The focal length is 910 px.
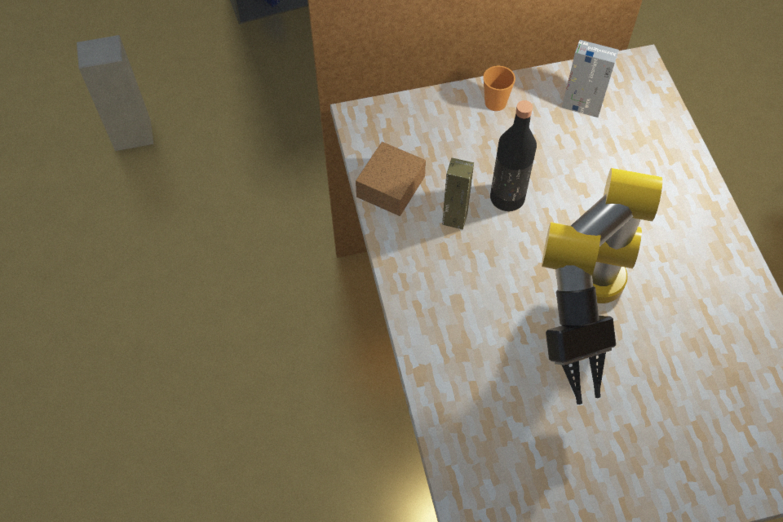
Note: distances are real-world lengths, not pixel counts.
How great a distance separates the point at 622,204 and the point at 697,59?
79.84 inches

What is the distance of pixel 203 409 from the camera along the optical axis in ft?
8.788

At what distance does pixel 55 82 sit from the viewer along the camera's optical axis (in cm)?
331.0

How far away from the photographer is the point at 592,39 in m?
2.309

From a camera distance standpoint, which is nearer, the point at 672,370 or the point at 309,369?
the point at 672,370

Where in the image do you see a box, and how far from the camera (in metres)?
(589,77), 1.980 metres

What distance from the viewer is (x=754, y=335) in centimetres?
180.0

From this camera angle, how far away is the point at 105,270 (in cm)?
291.6

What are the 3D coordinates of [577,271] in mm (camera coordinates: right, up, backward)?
(322, -18, -1583)

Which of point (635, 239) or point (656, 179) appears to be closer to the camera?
point (656, 179)

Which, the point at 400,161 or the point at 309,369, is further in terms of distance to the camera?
the point at 309,369

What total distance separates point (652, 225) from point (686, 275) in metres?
0.132

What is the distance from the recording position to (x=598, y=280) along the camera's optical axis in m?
1.802

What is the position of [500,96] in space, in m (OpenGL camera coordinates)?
(0.243, 0.366, -2.031)

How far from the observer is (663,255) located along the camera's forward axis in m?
1.892

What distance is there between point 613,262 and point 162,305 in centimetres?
161.3

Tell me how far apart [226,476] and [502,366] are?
1134 millimetres

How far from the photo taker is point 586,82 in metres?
1.995
